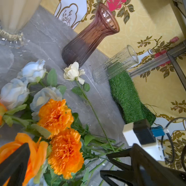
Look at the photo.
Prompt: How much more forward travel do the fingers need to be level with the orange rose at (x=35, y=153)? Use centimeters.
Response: 2.9 cm

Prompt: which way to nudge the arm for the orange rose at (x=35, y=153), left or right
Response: Left

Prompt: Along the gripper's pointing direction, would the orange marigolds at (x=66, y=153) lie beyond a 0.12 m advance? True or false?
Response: False

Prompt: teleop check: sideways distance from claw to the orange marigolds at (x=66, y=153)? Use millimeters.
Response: Left by 22 mm

